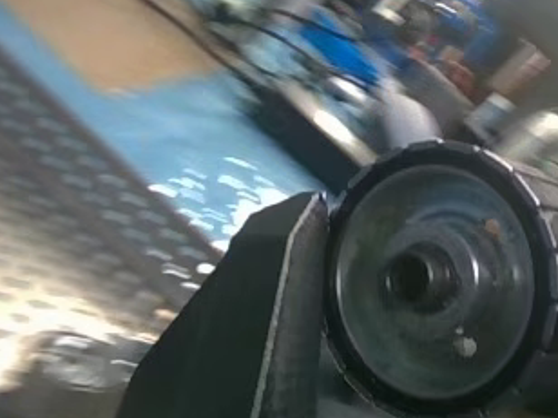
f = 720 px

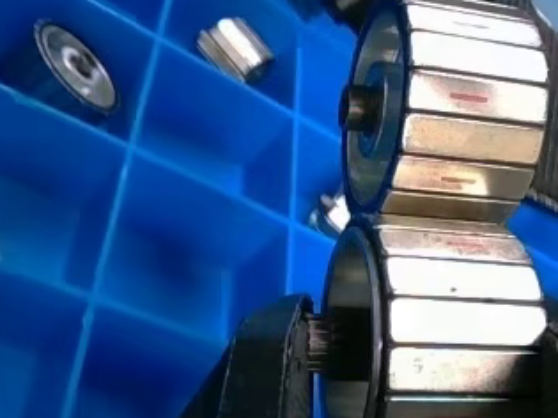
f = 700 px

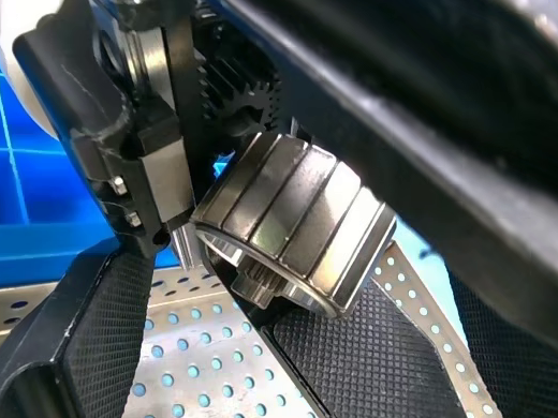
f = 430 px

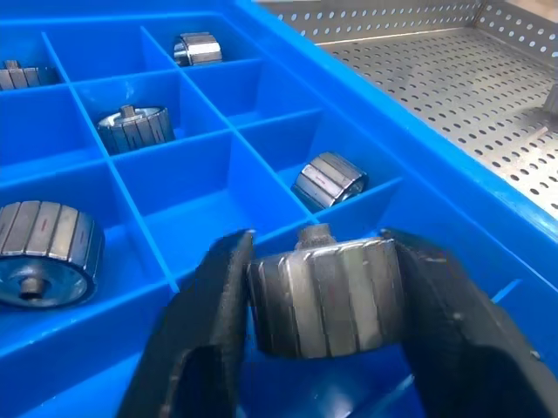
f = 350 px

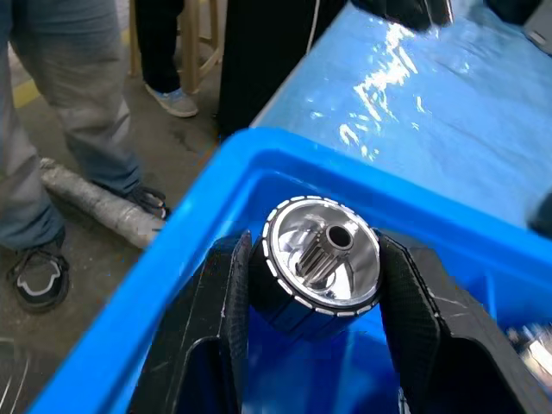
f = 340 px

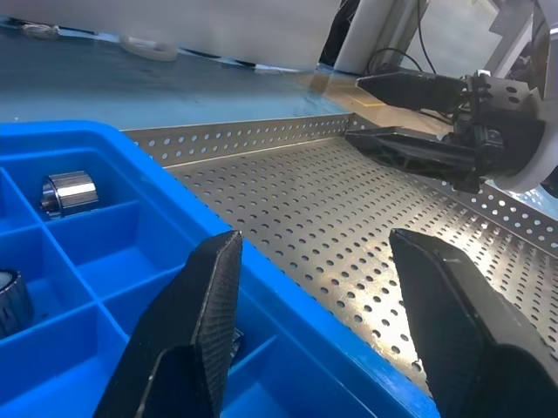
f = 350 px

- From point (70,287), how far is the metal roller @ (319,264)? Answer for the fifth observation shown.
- Best guess: 38.0 in.
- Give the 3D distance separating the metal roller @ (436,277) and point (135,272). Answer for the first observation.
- My estimate is 12.3 in.
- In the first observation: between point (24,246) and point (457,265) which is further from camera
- Point (24,246) is more distant.
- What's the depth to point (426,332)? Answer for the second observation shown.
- It's about 3.2 in away.
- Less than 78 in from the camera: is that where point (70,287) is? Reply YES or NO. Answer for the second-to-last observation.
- YES
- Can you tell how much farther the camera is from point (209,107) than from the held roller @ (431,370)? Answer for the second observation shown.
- About 6.5 in further away.
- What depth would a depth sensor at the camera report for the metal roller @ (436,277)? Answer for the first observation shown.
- Roughly 3.4 in.
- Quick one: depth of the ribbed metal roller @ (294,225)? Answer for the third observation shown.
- It's 2.8 in away.
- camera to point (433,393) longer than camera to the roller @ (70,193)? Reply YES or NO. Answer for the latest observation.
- NO
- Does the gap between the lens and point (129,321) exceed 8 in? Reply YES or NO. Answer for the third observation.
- NO
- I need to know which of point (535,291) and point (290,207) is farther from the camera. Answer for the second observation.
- Point (290,207) is more distant.
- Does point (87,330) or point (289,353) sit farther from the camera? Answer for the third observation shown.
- It's point (289,353).
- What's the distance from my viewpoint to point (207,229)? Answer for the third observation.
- Somewhere near 2.9 in.
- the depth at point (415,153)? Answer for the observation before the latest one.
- I'd say 9.8 in.
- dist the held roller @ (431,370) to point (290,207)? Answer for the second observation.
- My estimate is 5.9 in.
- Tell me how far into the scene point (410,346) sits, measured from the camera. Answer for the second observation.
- The camera is 3.2 in from point (410,346).
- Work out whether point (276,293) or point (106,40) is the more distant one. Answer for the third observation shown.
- The farther one is point (276,293).
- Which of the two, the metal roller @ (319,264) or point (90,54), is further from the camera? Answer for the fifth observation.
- The farther one is point (90,54).
